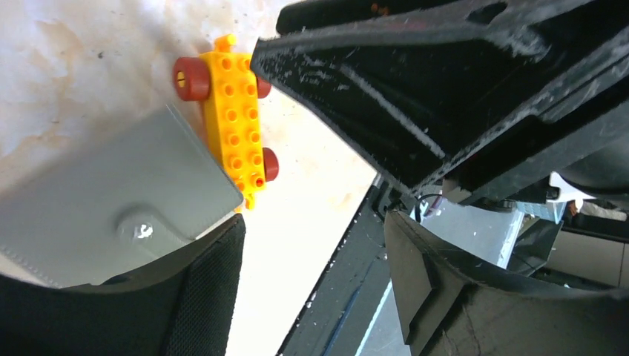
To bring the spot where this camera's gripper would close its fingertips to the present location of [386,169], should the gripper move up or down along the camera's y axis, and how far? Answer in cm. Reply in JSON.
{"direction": "up", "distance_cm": 2.3}

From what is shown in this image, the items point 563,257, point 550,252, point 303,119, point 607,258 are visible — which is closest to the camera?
point 303,119

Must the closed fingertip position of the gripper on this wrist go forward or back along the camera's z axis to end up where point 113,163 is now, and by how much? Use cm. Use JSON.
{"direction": "forward", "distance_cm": 3.0}

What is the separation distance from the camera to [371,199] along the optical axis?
37.6cm

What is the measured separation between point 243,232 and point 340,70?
0.080 meters

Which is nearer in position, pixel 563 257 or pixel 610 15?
pixel 610 15

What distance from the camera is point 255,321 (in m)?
0.283

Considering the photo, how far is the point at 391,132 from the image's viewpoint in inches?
4.59

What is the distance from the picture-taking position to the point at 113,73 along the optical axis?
0.186 metres

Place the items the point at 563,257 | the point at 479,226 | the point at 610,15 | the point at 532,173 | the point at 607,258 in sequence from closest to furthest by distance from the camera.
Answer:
1. the point at 610,15
2. the point at 532,173
3. the point at 479,226
4. the point at 607,258
5. the point at 563,257

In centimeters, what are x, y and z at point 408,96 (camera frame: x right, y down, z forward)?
(3.0, -2.7, 10.7)

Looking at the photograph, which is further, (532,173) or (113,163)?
(113,163)

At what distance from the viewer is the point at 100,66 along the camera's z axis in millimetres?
181

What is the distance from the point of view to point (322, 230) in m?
0.328

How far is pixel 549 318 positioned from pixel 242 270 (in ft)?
0.808

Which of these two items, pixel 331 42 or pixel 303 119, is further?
pixel 303 119

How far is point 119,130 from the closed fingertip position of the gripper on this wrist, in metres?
0.136

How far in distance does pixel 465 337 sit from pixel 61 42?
0.224 metres

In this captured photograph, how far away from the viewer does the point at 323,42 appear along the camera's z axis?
0.102 m

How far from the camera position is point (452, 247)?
0.102 m

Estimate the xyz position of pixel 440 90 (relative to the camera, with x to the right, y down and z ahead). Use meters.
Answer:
(0.039, -0.028, 0.102)

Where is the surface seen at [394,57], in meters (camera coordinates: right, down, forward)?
(0.023, -0.038, 0.099)

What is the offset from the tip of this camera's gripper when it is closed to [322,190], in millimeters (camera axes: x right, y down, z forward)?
(2, -6, 171)

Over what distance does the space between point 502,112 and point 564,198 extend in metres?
0.285

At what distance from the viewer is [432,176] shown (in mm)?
115

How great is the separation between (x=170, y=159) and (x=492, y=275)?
0.600 ft

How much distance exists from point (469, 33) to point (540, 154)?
43 mm
